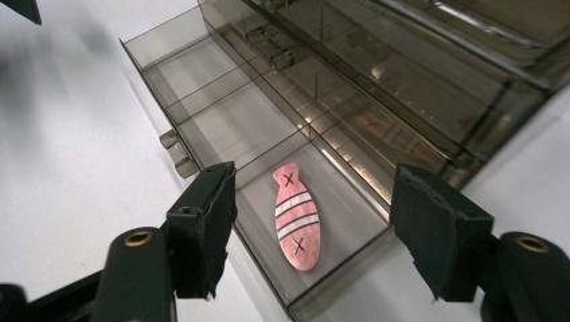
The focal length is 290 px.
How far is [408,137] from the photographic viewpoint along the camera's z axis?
0.361ft

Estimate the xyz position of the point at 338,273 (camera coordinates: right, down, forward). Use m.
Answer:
(0.026, 0.056, 0.144)

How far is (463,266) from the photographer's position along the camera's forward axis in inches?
2.61

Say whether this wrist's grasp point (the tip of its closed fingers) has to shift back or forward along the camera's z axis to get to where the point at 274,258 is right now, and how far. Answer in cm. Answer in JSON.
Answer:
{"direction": "forward", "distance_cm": 4.0}

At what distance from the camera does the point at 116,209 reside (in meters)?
0.177

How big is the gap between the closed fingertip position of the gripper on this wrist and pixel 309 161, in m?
0.068

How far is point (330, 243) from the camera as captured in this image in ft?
0.500

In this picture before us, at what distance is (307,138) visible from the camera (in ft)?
0.614

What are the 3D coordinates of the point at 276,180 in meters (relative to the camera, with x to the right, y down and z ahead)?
(-0.005, 0.012, 0.175)

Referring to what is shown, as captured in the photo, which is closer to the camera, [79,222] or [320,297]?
[320,297]

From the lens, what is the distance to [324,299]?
0.140 metres

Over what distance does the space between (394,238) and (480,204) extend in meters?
0.052

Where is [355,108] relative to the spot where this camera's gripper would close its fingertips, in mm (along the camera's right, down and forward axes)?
(22, -30, 16)

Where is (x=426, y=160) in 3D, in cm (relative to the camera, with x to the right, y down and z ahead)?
(5.0, 0.0, 10.2)

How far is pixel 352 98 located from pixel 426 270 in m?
0.076

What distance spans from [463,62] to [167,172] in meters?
0.168

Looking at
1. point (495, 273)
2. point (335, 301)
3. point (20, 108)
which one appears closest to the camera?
point (495, 273)

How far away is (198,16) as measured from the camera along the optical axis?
23.5 cm

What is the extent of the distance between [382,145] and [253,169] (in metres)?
0.082

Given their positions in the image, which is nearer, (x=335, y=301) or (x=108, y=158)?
(x=335, y=301)

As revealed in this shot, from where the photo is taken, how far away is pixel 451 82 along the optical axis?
0.276ft

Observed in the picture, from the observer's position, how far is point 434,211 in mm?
73

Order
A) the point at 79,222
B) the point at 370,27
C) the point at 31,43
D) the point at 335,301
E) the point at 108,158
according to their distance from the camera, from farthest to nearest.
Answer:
the point at 31,43
the point at 108,158
the point at 79,222
the point at 335,301
the point at 370,27

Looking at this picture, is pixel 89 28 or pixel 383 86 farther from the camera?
pixel 89 28

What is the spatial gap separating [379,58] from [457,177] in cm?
4.9

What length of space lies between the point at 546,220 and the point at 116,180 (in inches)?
9.77

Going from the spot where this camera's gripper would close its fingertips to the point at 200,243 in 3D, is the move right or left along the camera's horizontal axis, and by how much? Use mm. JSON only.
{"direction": "left", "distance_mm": 28}
